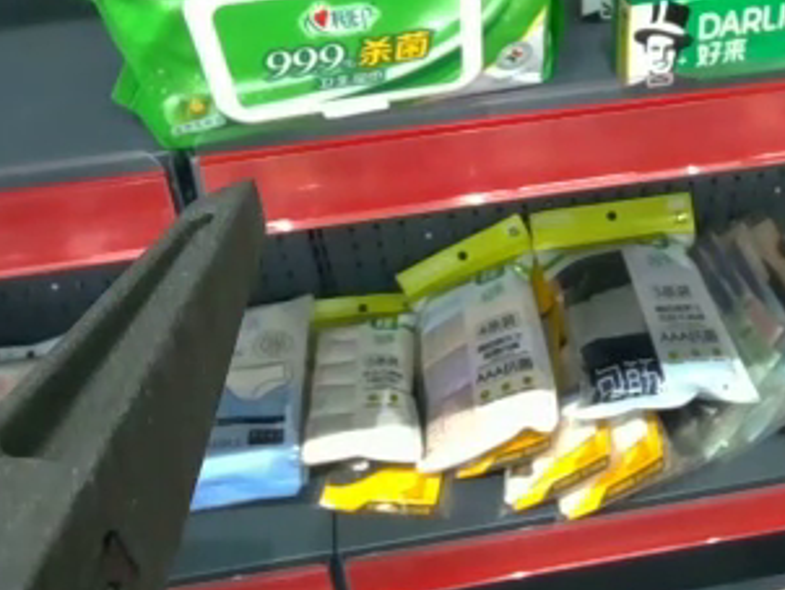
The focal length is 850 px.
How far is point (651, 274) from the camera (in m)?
0.909
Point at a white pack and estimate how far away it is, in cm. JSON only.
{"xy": [362, 409], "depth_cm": 81.1}
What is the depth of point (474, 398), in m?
0.820
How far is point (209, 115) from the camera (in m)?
0.373
